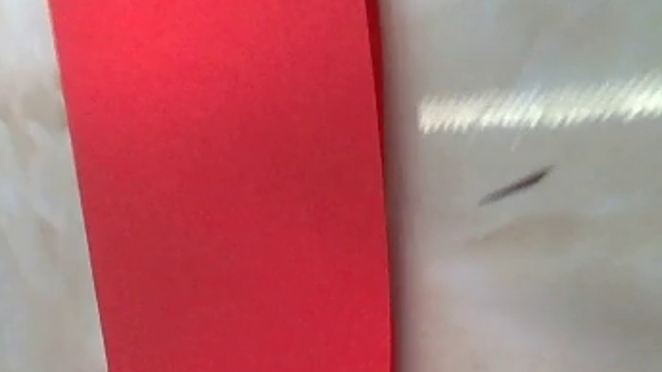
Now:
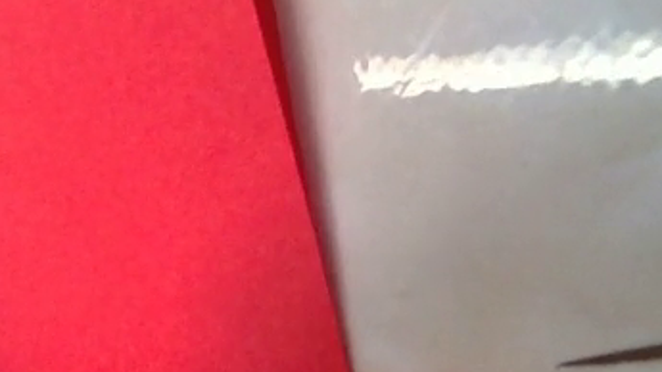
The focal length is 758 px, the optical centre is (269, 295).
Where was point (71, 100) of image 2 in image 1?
[218, 92]
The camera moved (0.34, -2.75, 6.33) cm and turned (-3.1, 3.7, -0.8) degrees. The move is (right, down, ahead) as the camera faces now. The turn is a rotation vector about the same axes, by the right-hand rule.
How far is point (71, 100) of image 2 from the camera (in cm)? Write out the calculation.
Same point in image 1: (218, 92)
Lens distortion: small
Corrected for the turn = (218, 92) rotated by (3.1, -3.7, 0.8) degrees = (170, 45)
Disparity in x = 170 - 71 = 99 px
Pixels from centre = 170 - 269 = -99 px
Depth = (focal length * move right - pixels from centre * move ahead) / disparity = (758 * 0.34 - (-99) * 6.33) / 99 = (257.72 - (-626.67)) / 99 = 884.39 / 99 = 8.9 cm
